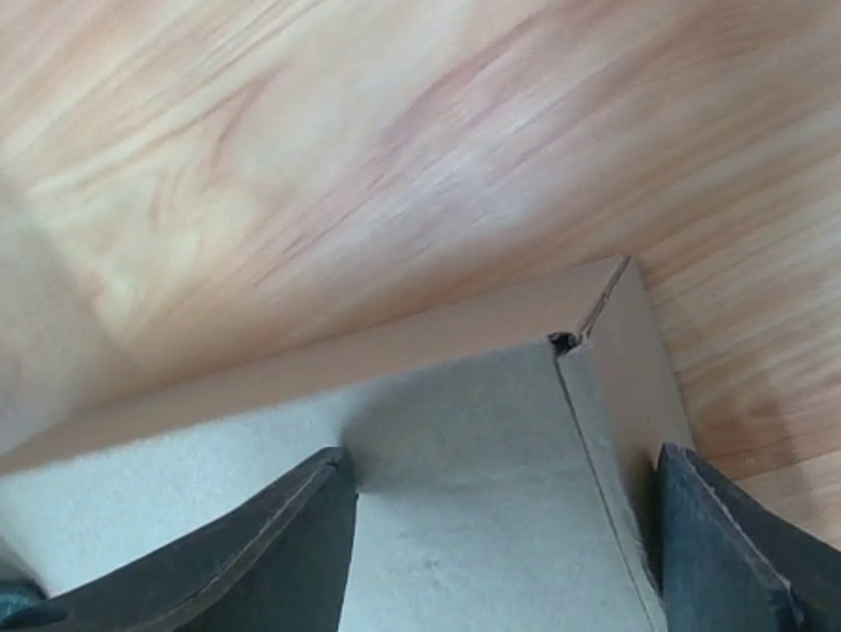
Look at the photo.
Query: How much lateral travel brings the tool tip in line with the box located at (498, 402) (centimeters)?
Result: It comes to 0.6 centimeters to the right.
